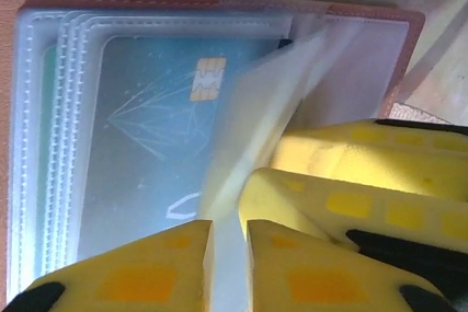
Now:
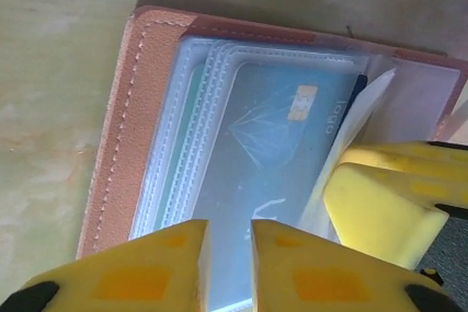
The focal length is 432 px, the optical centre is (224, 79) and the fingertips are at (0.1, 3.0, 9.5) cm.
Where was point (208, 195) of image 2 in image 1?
[97, 200]
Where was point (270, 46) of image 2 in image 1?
[147, 13]
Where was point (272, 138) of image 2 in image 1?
[174, 125]
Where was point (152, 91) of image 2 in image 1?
out of view
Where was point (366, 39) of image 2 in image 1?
out of view
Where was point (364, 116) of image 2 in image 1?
[296, 87]
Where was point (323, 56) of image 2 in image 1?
[227, 20]
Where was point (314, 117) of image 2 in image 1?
[227, 95]
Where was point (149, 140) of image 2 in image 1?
[5, 145]
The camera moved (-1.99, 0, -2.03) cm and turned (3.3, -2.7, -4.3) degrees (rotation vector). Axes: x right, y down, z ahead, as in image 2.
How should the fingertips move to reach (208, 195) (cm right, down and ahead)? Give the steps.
Match in image 1: (97, 200)
Lens distortion: small
Without the rotation = (97, 200) rotated by (-3.3, 2.7, 4.3) degrees = (107, 216)
Disparity in x = 107 - 208 = -101 px
Pixels from centre = 107 - 224 = -117 px
Depth = (focal length * move right - pixels from centre * move ahead) / disparity = (432 * (-1.99) - (-117) * (-2.03)) / (-101) = (-859.68 - 237.51) / (-101) = -1097.19 / (-101) = 10.9 cm
Right of the camera = (x - centre x) * depth / focal length = (208 - 224) * 10.9 / 432 = -0.4 cm
Down from the camera = (y - centre y) * depth / focal length = (195 - 79) * 10.9 / 432 = 2.9 cm
Offset = (right, down, depth) - fingertips = (-0.4, 2.9, 10.9) - (0.1, 3.0, 9.5) = (-0.5, -0.1, 1.4) cm
Is that point where the fingertips would close? maybe
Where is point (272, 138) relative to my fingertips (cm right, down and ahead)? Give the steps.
Match in image 1: (174, 125)
Lens distortion: small
Without the rotation = (174, 125) rotated by (-3.3, 2.7, 4.3) degrees = (190, 147)
Disparity in x = 190 - 272 = -82 px
Pixels from centre = 190 - 224 = -34 px
Depth = (focal length * move right - pixels from centre * move ahead) / disparity = (432 * (-1.99) - (-34) * (-2.03)) / (-82) = (-859.68 - 69.02) / (-82) = -928.7 / (-82) = 11.3 cm
Right of the camera = (x - centre x) * depth / focal length = (272 - 224) * 11.3 / 432 = 1.3 cm
Down from the camera = (y - centre y) * depth / focal length = (138 - 79) * 11.3 / 432 = 1.5 cm
Offset = (right, down, depth) - fingertips = (1.3, 1.5, 11.3) - (0.1, 3.0, 9.5) = (1.2, -1.5, 1.8) cm
Is that point where the fingertips would close? no
